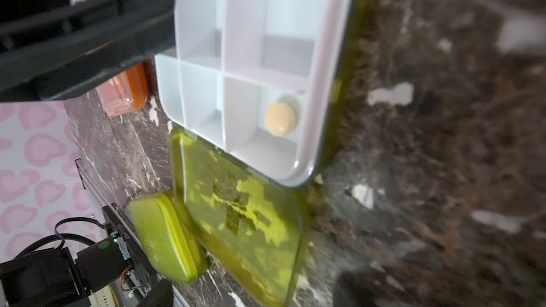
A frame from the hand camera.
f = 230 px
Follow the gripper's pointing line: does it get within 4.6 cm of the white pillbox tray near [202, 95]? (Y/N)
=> N
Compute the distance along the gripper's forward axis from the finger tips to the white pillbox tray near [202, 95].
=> Close to 4 cm.
